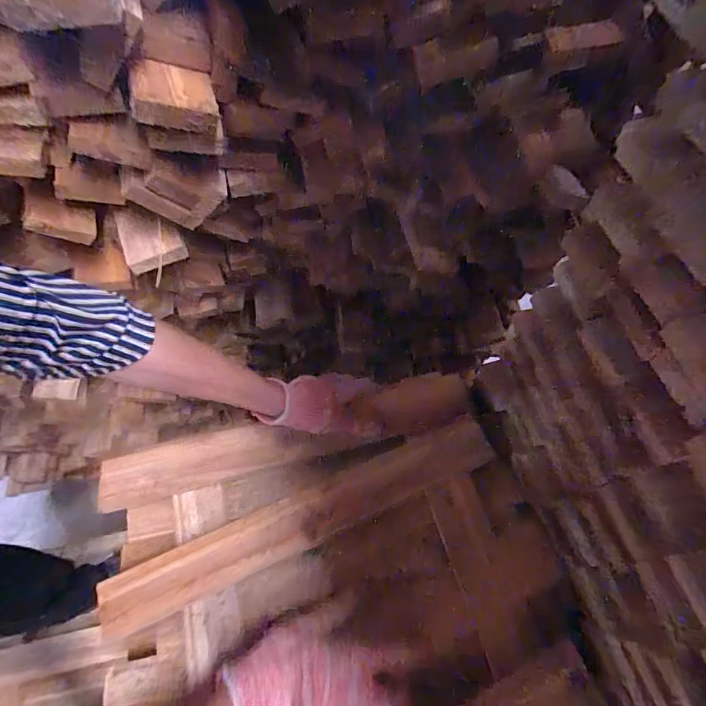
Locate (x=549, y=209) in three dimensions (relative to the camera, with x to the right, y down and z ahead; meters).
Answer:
(0.237, -0.174, 0.518)

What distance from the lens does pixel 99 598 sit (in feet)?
1.515

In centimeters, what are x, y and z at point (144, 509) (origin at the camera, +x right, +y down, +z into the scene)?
(-26.5, 19.9, 54.7)

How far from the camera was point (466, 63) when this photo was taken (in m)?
0.366

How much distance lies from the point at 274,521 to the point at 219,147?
397mm

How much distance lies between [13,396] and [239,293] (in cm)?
44.4

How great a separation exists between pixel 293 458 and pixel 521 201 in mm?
421

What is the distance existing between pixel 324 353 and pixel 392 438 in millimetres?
253

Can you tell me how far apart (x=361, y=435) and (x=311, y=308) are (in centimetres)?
24.7

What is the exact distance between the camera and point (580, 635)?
43.5 cm

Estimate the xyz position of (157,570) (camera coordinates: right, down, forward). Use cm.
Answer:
(-21.9, 24.4, 48.1)

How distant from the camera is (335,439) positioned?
54.9cm

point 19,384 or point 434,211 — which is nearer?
point 434,211

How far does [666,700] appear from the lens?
1.184 feet

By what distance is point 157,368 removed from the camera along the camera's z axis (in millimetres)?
374

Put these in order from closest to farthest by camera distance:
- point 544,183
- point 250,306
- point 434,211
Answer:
point 544,183, point 434,211, point 250,306

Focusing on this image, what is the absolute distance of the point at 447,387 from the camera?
0.571 metres

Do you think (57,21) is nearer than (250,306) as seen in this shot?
Yes

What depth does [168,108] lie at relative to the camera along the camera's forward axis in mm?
332

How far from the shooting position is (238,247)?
0.607 m

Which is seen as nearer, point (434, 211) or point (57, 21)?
point (57, 21)

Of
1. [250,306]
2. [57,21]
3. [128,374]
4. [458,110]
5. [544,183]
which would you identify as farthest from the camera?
[250,306]

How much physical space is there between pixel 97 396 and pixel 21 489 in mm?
434
